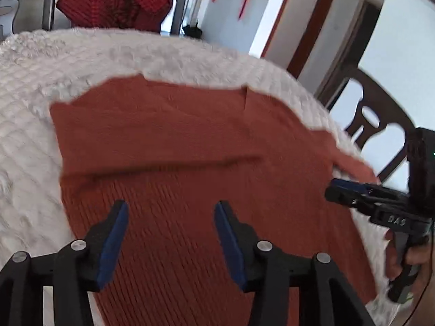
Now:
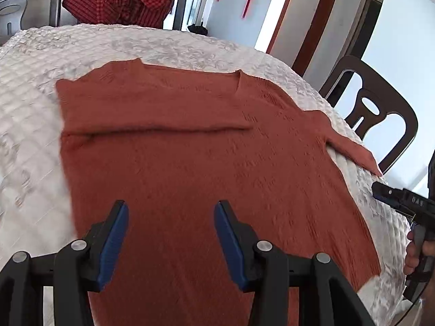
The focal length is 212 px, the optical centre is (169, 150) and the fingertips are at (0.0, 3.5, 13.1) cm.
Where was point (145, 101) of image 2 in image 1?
[150, 130]
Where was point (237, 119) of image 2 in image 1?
[245, 147]
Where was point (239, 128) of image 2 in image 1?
[250, 157]
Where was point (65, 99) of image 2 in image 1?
[62, 127]
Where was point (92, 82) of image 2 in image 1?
[90, 105]
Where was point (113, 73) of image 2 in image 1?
[113, 93]
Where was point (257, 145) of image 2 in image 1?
[268, 175]
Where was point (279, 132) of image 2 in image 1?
[287, 158]
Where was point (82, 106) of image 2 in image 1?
[81, 136]
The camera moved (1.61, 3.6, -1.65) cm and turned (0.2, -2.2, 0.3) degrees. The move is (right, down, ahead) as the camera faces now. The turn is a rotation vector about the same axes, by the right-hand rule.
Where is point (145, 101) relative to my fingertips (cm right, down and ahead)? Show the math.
Match in image 1: (150, 130)
Lens distortion: small
With the camera's turn undone = (150, 130) rotated by (-0.2, 2.2, -0.3) degrees = (158, 131)
Disparity in y = 131 - 101 = 30 px
Pixels from centre = 131 - 150 = -19 px
Depth = (focal length · move down - pixels from centre · move ahead) / disparity = (212 · 3.6 - (-19) · (-1.65)) / 30 = (763.2 - 31.35) / 30 = 731.85 / 30 = 24.4 cm
Right of the camera ≈ -2.8 cm
Down from the camera ≈ -5.8 cm
From the fingertips = (right, down, depth) - fingertips = (-2.8, -5.8, 24.4) - (0.0, 3.5, 13.1) = (-2.8, -9.3, 11.3) cm
Between the fingers? no
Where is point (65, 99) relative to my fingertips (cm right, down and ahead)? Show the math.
Match in image 1: (62, 127)
Lens distortion: too large to triangulate
Estimated depth ≈ 20.8 cm
Right of the camera ≈ -11.4 cm
Down from the camera ≈ -5.6 cm
From the fingertips = (right, down, depth) - fingertips = (-11.4, -5.6, 20.8) - (0.0, 3.5, 13.1) = (-11.4, -9.1, 7.7) cm
Between the fingers? no
